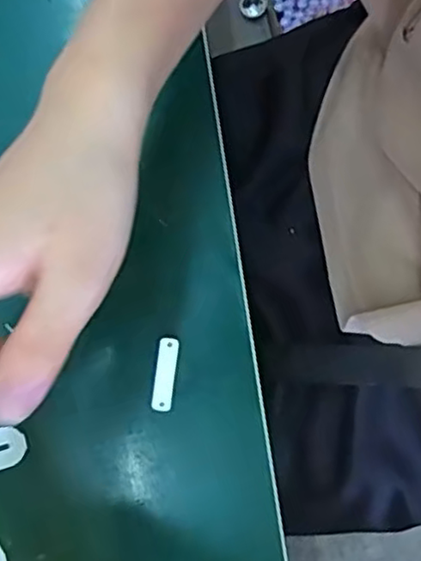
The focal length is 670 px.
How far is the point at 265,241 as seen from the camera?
19.12 inches

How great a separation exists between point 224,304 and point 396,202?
0.401 feet

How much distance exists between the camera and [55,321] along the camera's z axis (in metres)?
0.22

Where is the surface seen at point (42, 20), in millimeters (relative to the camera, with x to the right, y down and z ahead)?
(-100, -154, 394)

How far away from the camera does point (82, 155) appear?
0.760 feet

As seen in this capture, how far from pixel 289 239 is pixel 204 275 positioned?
132 millimetres

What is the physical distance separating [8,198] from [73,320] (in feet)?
0.15

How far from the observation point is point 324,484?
0.44 meters

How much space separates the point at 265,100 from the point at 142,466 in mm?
263

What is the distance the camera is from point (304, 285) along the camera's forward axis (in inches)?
18.56

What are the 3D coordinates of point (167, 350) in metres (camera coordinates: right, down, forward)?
(-0.023, 0.036, 0.348)

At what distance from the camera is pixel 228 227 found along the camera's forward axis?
37.0 centimetres

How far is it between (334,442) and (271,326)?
0.286ft

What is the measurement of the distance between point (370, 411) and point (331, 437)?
30mm

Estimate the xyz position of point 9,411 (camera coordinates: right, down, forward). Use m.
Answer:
(-0.067, 0.043, 0.222)

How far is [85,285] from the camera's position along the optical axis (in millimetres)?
226

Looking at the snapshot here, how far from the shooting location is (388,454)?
1.422ft

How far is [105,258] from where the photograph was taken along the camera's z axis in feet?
0.75
